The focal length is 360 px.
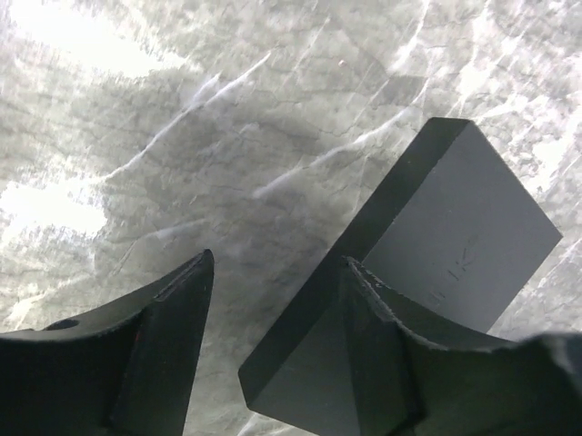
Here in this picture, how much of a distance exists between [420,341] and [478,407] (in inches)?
0.60

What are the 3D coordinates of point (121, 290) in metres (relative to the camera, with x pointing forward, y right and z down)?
(0.148, -0.070, 0.029)

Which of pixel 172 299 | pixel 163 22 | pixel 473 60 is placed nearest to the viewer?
pixel 172 299

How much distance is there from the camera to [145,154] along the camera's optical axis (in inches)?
5.34

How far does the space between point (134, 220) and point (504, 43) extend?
0.626 ft

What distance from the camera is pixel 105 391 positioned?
0.213 feet

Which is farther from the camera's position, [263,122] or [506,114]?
[506,114]

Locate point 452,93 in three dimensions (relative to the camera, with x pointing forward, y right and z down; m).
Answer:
(0.171, 0.079, -0.062)

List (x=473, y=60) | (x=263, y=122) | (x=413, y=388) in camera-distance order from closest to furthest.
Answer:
(x=413, y=388) → (x=263, y=122) → (x=473, y=60)

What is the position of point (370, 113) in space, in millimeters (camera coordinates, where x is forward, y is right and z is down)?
(160, 37, -48)

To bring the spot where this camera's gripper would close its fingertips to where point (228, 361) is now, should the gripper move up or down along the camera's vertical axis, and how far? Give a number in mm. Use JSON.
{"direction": "down", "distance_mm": 52}

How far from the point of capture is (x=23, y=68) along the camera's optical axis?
116 millimetres

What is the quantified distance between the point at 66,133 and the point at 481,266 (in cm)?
19.1

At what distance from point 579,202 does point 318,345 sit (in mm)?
198

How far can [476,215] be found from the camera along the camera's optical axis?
0.544ft

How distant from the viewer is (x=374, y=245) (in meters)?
0.15

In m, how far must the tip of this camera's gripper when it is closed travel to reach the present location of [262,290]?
0.03

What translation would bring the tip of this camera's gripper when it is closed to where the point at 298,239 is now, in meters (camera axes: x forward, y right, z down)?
(0.018, 0.010, -0.009)

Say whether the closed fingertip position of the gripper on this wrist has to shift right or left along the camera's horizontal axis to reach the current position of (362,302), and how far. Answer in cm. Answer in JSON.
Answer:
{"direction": "right", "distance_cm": 2.8}

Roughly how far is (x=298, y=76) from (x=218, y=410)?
0.17 meters

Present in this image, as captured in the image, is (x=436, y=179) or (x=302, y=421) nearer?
(x=436, y=179)

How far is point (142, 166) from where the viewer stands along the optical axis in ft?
0.45

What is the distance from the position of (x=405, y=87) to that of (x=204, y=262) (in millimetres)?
118

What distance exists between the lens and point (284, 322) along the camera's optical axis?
0.17 meters

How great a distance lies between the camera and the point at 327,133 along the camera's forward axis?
157mm

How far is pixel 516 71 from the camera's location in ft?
0.59

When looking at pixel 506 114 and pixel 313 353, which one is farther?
pixel 506 114
